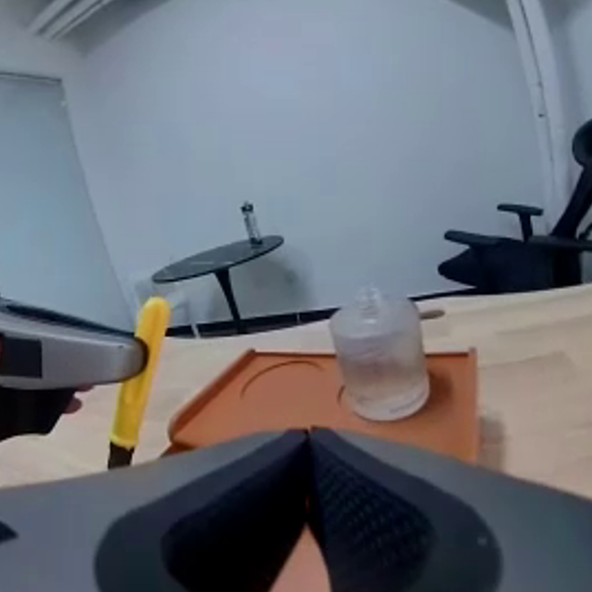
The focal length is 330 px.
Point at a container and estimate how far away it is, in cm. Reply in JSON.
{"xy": [377, 335], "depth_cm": 21.6}
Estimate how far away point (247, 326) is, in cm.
246.4
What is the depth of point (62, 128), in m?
2.105
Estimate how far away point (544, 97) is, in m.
1.245
